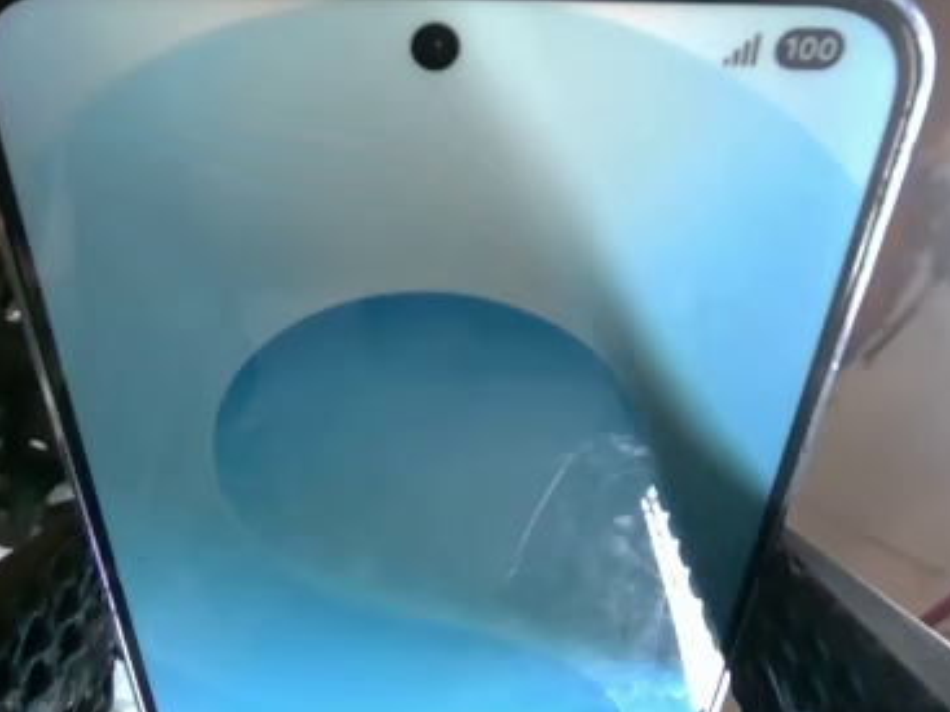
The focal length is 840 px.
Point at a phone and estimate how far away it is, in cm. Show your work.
Pixel: (441, 208)
Edges: (29, 333), (842, 333)
Span in pixels = 842 - 29 = 813 px
Physical span ≈ 7.5 cm
Depth = focal length * physical span / span in pixels = 840 * 7.5 / 813 = 7.7 cm
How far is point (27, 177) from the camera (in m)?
0.070
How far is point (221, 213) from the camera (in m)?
0.071
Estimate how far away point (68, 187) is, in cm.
7.0
